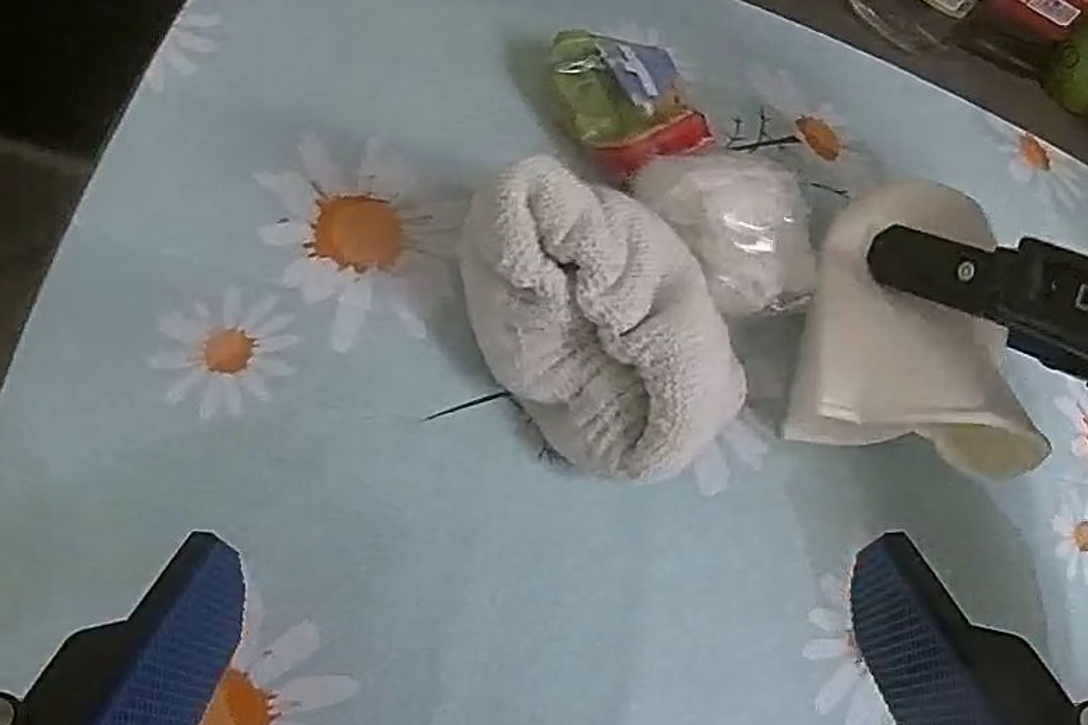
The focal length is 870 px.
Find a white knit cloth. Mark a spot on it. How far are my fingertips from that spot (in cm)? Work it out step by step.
Where the fingertips would meet: pixel (551, 541), depth: about 13.1 cm
White knit cloth: pixel (600, 325), depth: about 20.2 cm
Forward = object depth - fingertip depth = 20.2 - 13.1 = 7.1 cm
Right of the fingertips: about 1.1 cm
Down from the fingertips: about -3.3 cm
Total distance = sqrt(forward^2 + right^2 + down^2) = sqrt(7.1^2 + 1.1^2 + (-3.3)^2) = 7.9 cm
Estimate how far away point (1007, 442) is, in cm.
24.3
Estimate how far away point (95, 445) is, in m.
0.190
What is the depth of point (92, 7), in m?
0.330
